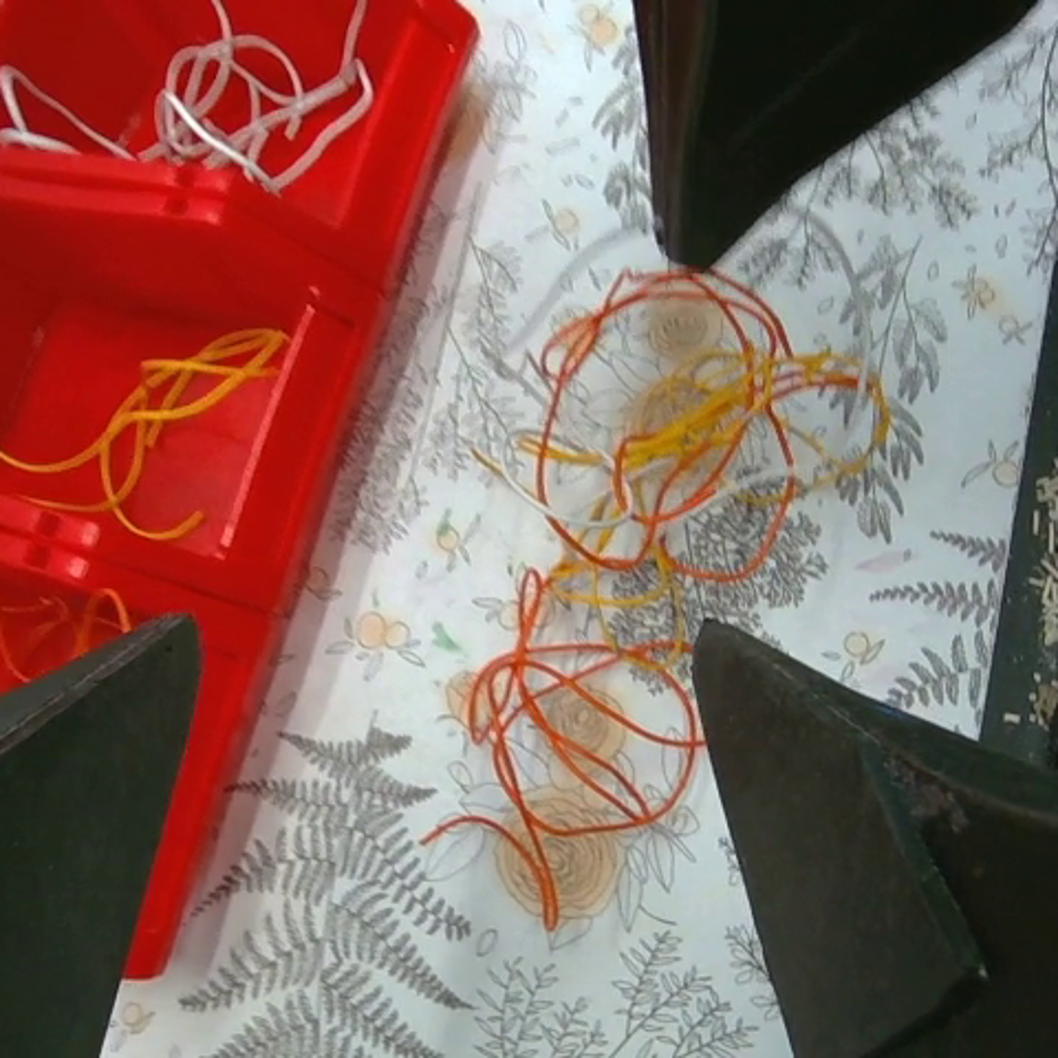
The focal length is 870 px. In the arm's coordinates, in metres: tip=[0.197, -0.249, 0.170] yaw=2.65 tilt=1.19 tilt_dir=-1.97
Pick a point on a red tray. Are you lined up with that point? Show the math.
Red tray: at (355, 208)
Going straight down, the gripper lands at: (555, 719)
Gap right in the image ≈ -0.059 m
Gap up in the image ≈ 0.175 m
Image right, in the arm's axes = (cos(yaw), sin(yaw)) = (cos(2.65), sin(2.65)) = (-0.882, 0.472)
Image up, in the arm's axes = (-sin(yaw), cos(yaw)) = (-0.472, -0.882)
Move = gap right × image right + gap up × image up = -0.059 × (-0.882, 0.472) + 0.175 × (-0.472, -0.882) = (-0.031, -0.182) m
Goal = tip + move = (0.197, -0.249) + (-0.031, -0.182) = (0.166, -0.431) m
Length of the move = √((-0.031)² + (-0.182)²) = 0.185 m
Lined up (within 0.02 m)? 0.185 ≥ 0.02, so no
